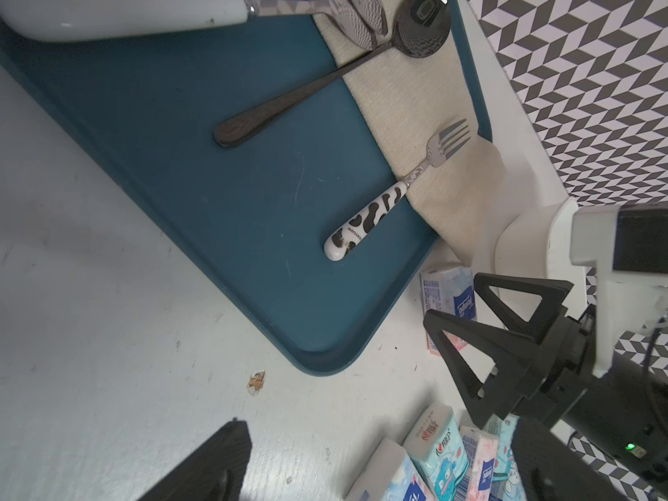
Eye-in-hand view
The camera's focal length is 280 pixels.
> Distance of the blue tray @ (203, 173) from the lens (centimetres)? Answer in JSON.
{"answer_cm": 14.9}
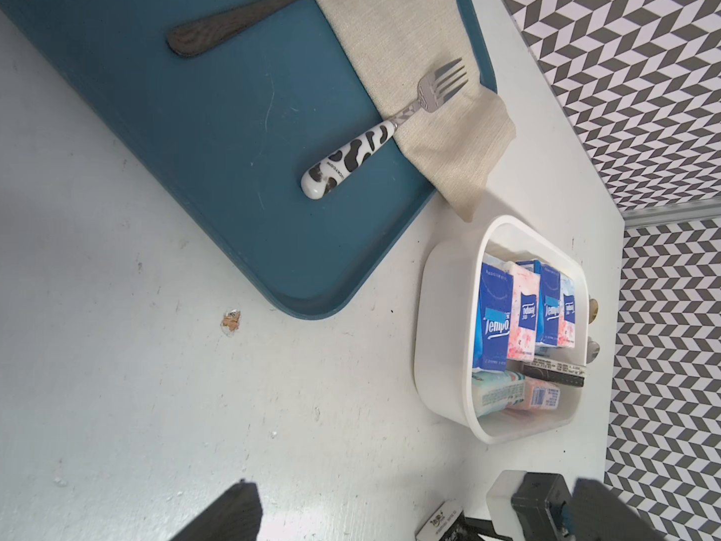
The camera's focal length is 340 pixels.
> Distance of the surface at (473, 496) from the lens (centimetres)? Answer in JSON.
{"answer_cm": 33.1}
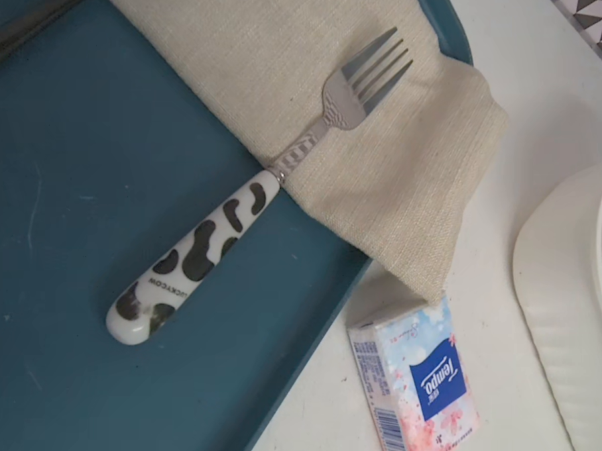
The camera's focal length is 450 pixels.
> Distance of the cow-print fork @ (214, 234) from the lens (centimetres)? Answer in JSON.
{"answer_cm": 17.1}
